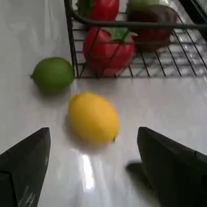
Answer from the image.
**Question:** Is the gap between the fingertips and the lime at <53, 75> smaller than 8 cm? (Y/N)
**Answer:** N

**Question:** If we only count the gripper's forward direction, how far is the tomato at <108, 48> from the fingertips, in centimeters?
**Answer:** 15.5 cm

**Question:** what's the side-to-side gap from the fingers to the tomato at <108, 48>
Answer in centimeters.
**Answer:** 3.0 cm right

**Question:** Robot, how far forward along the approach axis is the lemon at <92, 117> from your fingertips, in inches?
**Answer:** 3.7 in

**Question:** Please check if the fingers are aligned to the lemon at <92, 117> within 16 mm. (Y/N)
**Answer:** N

